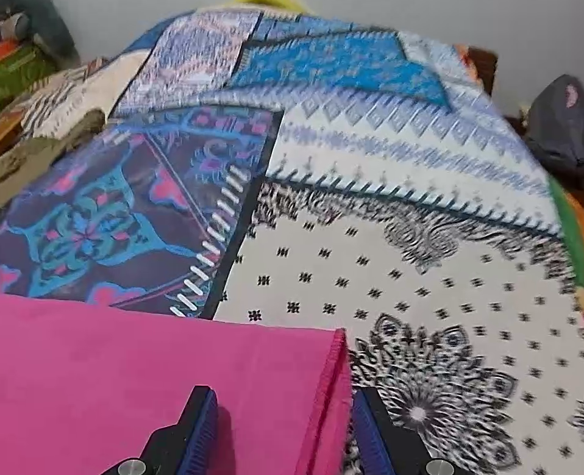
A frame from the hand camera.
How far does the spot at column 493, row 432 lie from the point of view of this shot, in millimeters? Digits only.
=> 142
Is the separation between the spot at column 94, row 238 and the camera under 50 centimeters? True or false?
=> True
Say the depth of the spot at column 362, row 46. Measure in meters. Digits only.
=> 0.450
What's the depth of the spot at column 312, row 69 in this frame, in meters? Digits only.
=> 0.375
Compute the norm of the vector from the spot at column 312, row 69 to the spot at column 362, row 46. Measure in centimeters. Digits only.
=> 12.9
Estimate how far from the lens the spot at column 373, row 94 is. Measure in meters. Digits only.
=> 0.311
